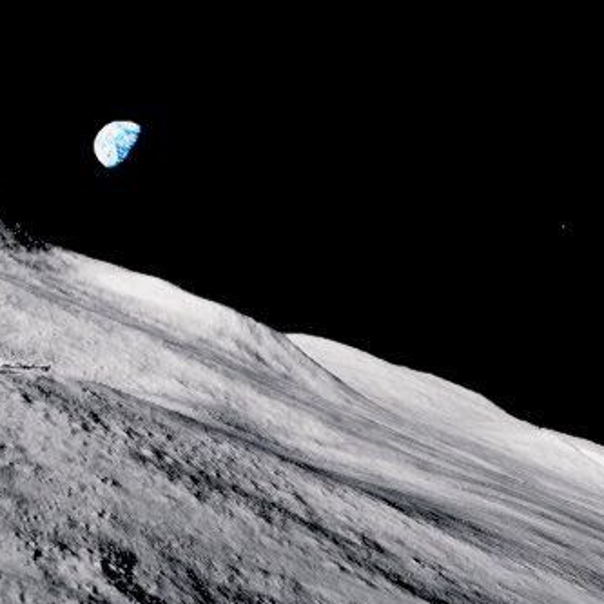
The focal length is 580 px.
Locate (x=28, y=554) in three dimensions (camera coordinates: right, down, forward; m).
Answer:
(-8.05, 7.61, 16.71)

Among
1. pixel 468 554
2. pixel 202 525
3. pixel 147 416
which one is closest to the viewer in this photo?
pixel 202 525

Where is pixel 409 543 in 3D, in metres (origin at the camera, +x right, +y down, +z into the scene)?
(6.80, 15.69, 35.62)

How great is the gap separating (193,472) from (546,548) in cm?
3952

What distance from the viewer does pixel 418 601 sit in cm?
2475

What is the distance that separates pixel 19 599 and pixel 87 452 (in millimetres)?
16047

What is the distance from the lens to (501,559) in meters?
41.0

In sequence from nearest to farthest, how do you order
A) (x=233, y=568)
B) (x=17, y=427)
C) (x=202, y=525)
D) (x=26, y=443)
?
(x=233, y=568), (x=202, y=525), (x=26, y=443), (x=17, y=427)

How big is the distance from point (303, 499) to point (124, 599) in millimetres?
22182

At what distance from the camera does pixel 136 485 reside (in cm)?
2717

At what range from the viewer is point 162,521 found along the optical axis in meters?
23.5

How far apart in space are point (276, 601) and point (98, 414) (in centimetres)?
2387

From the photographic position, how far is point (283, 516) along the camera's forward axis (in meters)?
31.2

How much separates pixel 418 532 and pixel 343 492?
6774 mm

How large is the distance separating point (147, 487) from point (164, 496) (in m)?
1.04

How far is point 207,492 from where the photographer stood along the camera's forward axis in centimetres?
3033

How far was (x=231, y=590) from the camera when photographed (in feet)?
62.4

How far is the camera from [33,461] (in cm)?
2516

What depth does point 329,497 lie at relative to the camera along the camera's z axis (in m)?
40.2

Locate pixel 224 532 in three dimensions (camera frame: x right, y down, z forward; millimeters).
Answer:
(-3439, 10481, 25056)

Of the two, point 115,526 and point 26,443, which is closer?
point 115,526

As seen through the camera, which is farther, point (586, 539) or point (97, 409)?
point (586, 539)

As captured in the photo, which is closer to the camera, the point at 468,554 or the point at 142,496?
the point at 142,496
